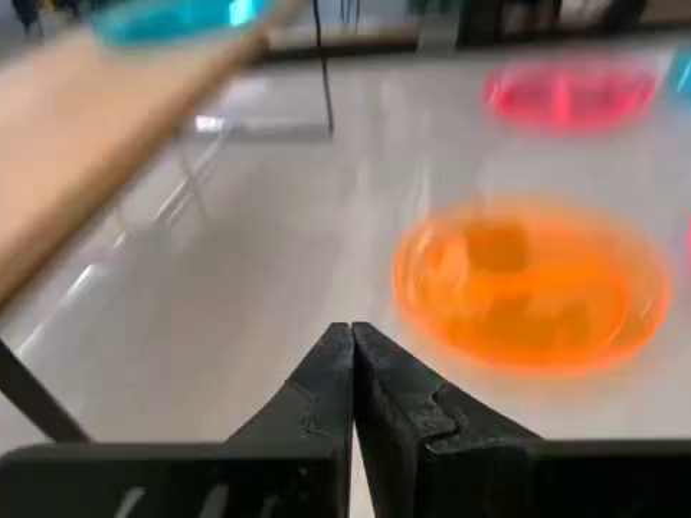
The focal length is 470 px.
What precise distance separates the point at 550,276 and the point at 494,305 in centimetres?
4.5

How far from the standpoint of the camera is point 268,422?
0.060 meters

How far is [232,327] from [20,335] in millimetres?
166

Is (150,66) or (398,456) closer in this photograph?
(398,456)

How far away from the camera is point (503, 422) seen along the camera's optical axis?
0.062 metres

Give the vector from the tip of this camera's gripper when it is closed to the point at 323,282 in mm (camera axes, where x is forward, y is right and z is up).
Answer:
(222, -19, 3)

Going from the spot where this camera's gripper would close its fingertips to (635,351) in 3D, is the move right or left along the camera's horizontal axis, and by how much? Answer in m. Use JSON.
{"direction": "right", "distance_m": 0.154}

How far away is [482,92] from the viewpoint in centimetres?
52.0

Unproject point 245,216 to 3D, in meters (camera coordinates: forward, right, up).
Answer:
(0.404, -0.088, 0.037)

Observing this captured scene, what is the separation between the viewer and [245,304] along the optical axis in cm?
32.5

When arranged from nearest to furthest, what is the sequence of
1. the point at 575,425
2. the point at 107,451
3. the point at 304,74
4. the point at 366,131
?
the point at 107,451, the point at 575,425, the point at 366,131, the point at 304,74

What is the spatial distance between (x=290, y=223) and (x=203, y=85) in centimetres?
15.2

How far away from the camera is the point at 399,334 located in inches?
11.40

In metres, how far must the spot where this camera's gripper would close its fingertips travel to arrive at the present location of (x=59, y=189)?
0.140

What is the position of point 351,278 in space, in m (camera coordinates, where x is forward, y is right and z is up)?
(0.332, 0.004, -0.014)

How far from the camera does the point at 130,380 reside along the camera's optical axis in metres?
0.286

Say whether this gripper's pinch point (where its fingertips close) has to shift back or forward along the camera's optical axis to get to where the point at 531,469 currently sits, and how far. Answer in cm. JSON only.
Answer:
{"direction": "back", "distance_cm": 7.4}

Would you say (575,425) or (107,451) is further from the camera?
(575,425)

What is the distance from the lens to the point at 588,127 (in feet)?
1.446

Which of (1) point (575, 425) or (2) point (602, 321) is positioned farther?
(2) point (602, 321)

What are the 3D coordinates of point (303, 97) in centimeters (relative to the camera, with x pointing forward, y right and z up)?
(57.8, -5.4, 20.1)

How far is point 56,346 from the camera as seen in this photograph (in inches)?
12.41

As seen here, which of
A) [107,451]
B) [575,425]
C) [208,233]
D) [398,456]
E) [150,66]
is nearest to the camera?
[107,451]

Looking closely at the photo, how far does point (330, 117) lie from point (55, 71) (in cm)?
28.4

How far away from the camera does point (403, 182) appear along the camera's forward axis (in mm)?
413

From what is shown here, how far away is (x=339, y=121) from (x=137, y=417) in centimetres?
36.9

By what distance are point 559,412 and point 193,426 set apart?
0.195 metres
